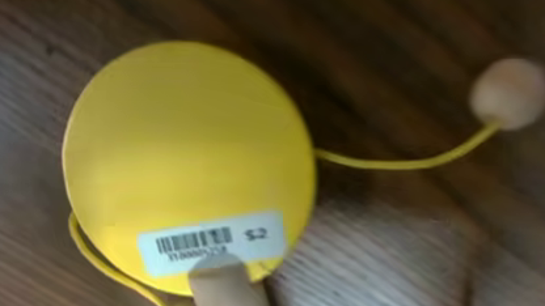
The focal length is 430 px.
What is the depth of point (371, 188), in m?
0.093
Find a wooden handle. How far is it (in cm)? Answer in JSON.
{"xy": [232, 301], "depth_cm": 9.0}
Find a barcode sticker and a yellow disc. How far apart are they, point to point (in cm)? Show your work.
Barcode sticker: pixel (246, 236), depth ≈ 8.7 cm
Yellow disc: pixel (187, 158), depth ≈ 8.2 cm
Difference across the image ≈ 1.9 cm
Depth difference = 8.7 − 8.2 = 0.5 cm
Distance = √(difference across the image² + depth difference²) = √(1.9² + 0.5²) = 2.0 cm
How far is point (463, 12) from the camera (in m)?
0.080
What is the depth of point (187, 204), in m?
0.085
